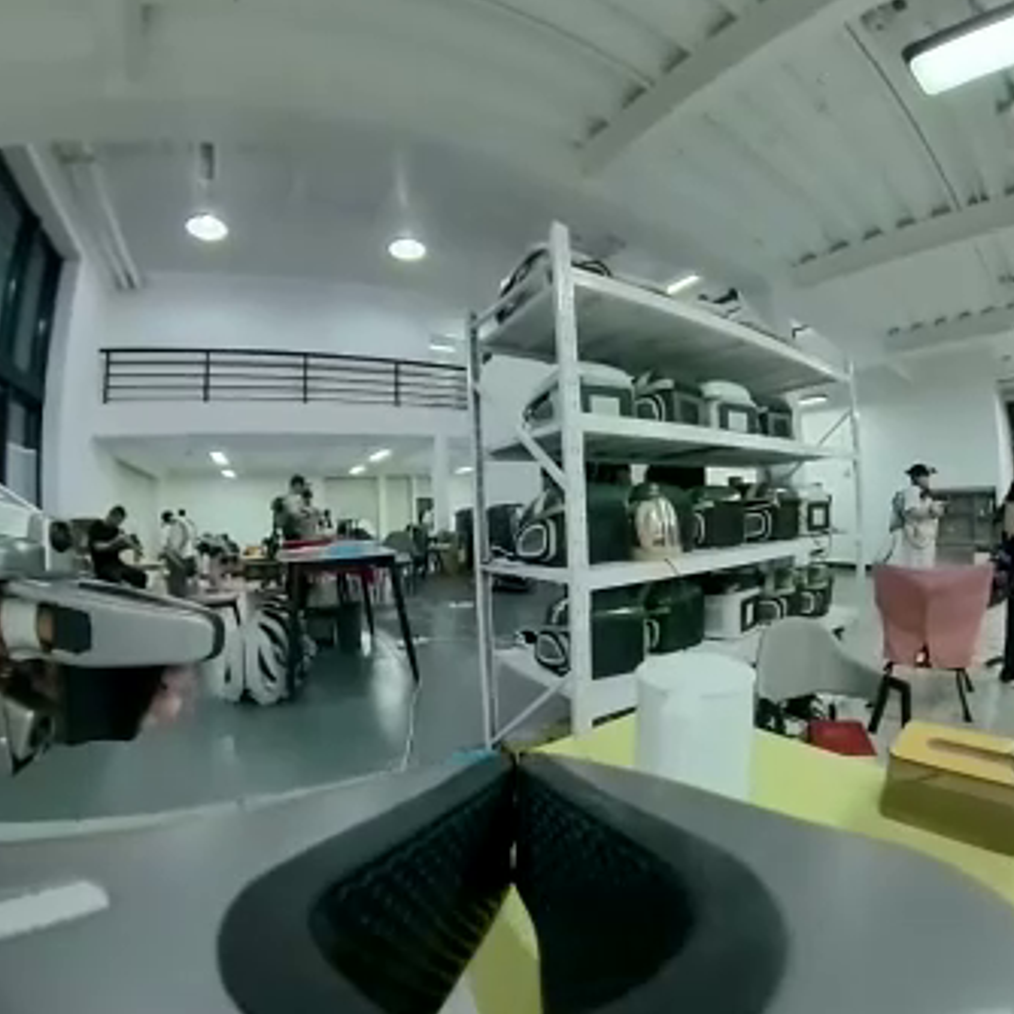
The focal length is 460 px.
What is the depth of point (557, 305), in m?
1.186
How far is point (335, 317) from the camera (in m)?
6.648
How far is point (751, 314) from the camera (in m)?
2.724
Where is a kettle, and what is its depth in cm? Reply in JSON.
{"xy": [657, 517], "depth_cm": 137.0}
